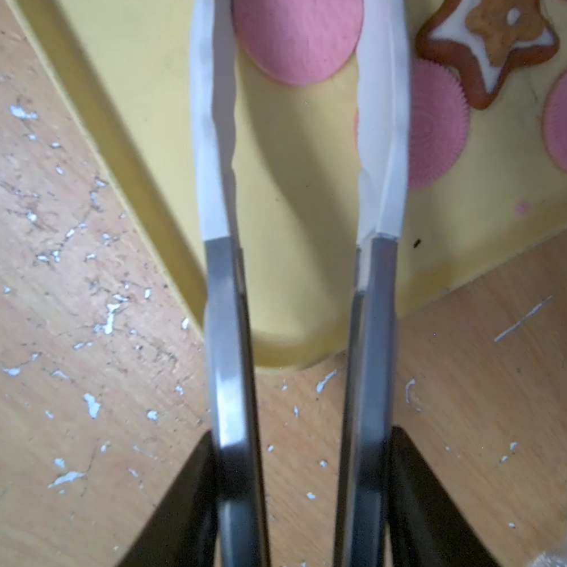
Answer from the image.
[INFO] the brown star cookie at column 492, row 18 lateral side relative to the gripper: Right
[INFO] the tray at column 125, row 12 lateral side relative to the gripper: Left
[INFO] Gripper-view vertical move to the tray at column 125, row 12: Up
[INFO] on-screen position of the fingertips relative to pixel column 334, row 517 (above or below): Above
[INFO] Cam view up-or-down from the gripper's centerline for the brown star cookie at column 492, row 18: Up
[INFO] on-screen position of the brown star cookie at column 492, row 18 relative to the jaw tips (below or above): Above
